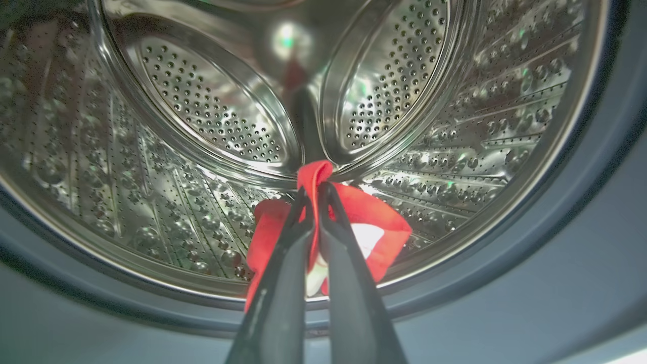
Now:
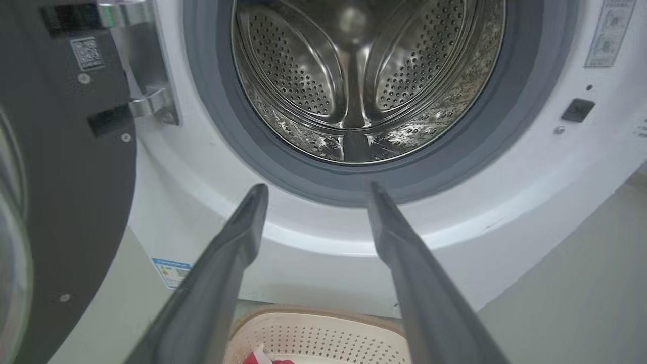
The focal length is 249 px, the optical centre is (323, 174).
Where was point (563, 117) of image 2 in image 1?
out of view
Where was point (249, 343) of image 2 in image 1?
out of view
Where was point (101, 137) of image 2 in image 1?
out of view
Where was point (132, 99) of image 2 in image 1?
out of view
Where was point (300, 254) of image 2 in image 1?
out of view
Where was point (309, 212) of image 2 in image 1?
out of view
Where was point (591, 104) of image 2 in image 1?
out of view
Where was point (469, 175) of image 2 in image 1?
out of view
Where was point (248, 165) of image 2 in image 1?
out of view
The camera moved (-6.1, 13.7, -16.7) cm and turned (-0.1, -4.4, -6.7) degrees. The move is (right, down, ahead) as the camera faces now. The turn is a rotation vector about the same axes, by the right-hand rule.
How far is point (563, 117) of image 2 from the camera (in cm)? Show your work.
Same point in image 1: out of view, so can't triangulate
Depth ~ 23.6 cm
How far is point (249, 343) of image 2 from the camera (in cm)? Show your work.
Same point in image 1: out of view, so can't triangulate
Depth ~ 39.4 cm
